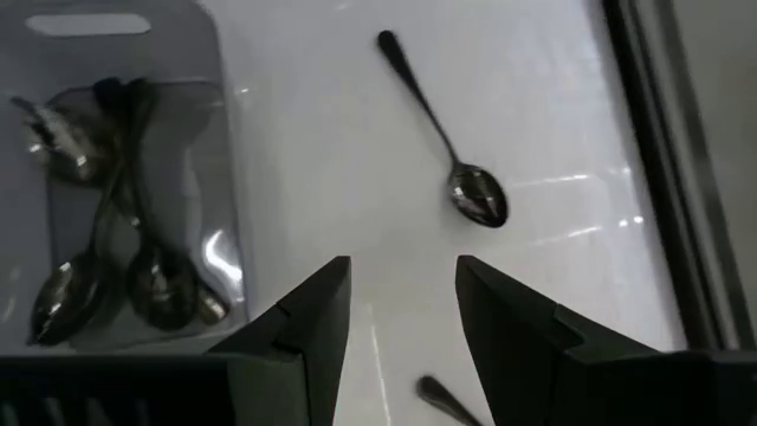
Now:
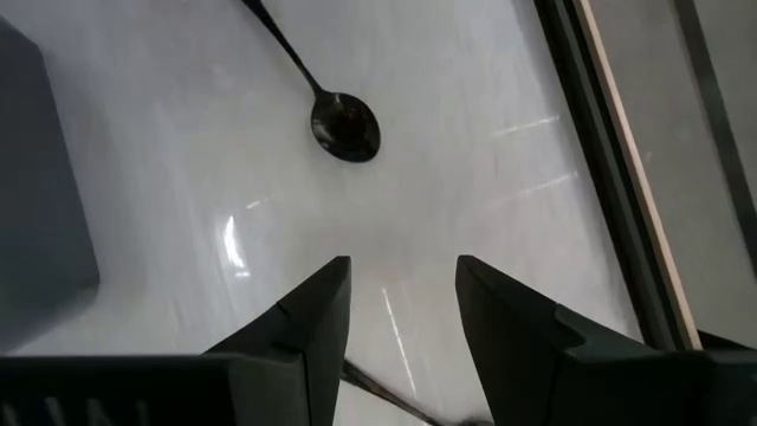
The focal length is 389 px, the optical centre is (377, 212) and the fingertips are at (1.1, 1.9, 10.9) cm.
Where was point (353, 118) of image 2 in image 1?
[485, 190]
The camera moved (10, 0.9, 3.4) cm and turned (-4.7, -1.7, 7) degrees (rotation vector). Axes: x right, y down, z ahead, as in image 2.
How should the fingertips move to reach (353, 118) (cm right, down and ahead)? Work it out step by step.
Match in image 1: (485, 190)
Lens distortion: small
With the camera's turn undone = (485, 190) rotated by (4.7, 1.7, -7) degrees = (493, 144)
Shift in x = 493 - 353 = 140 px
Pixels from centre = 493 - 377 = 116 px
Depth = (focal length * move right - pixels from centre * move ahead) / shift = (389 * 10 - 116 * 3.4) / 140 = (3890 - 394.4) / 140 = 3495.6 / 140 = 25.0 cm
Right of the camera = (x - centre x) * depth / focal length = (353 - 377) * 25.0 / 389 = -1.5 cm
Down from the camera = (y - centre y) * depth / focal length = (118 - 212) * 25.0 / 389 = -6.0 cm
Offset = (right, down, depth) - fingertips = (-1.5, -6.0, 25.0) - (1.1, 1.9, 10.9) = (-2.6, -7.9, 14.1) cm
Between the fingers? no
